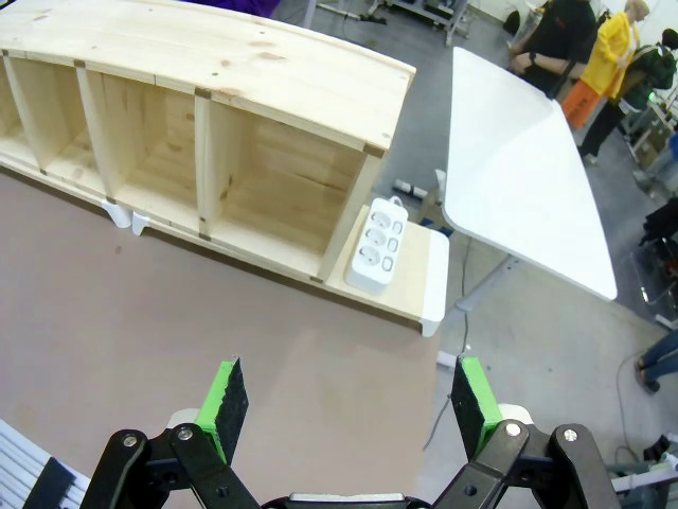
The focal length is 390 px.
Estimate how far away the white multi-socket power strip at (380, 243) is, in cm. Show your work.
Physical span: about 6.9 cm
Edge pixels: (360, 236), (399, 251)
Span in the image = sqrt((399 - 360)^2 + (251 - 236)^2) = 42 px
Depth = focal length * physical span / span in the image = 390 * 6.9 / 42 = 64.1 cm
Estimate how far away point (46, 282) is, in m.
0.52
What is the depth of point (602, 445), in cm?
163.0
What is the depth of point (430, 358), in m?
0.64
